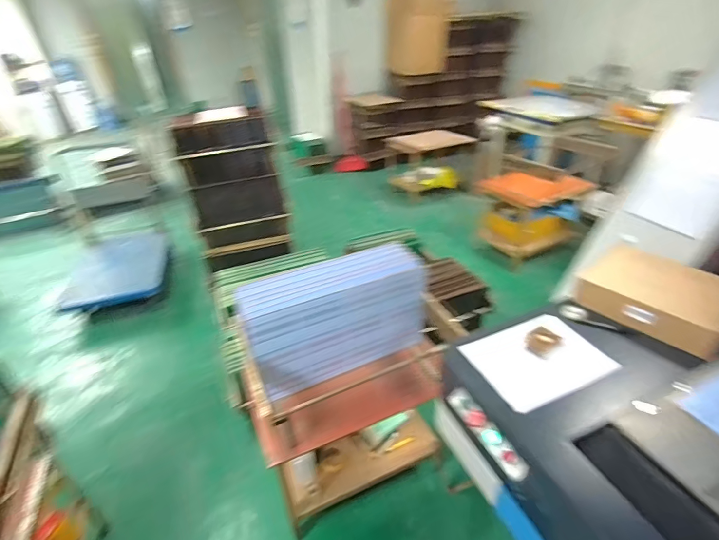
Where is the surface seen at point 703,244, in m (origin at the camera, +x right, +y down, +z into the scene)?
(1.014, -0.075, 1.141)

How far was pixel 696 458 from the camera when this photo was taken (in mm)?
709

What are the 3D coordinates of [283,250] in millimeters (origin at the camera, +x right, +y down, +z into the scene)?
(-510, -129, 2587)

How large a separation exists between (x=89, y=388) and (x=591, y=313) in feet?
7.858

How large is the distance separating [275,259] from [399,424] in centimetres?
136.4

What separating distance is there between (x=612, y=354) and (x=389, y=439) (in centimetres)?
85.9

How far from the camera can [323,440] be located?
3.808 feet

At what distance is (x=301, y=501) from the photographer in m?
1.314

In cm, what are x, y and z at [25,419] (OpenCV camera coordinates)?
(-82.2, 36.9, 95.2)

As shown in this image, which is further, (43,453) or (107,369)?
(107,369)

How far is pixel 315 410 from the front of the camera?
1173 millimetres

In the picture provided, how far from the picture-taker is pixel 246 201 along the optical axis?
2256 millimetres

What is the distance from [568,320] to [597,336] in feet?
0.257

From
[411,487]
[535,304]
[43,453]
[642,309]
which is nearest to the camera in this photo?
[642,309]

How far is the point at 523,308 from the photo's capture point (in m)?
2.166

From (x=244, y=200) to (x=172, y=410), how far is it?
117.5 centimetres

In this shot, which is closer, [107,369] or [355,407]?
[355,407]

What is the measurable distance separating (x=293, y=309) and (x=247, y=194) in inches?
48.32

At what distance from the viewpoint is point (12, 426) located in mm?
933

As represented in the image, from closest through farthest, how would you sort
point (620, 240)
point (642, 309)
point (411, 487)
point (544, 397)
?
1. point (544, 397)
2. point (642, 309)
3. point (620, 240)
4. point (411, 487)

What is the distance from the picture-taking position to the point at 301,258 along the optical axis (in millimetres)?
2447

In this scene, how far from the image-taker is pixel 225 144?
6.799 ft

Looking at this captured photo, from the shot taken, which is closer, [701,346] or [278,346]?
[701,346]
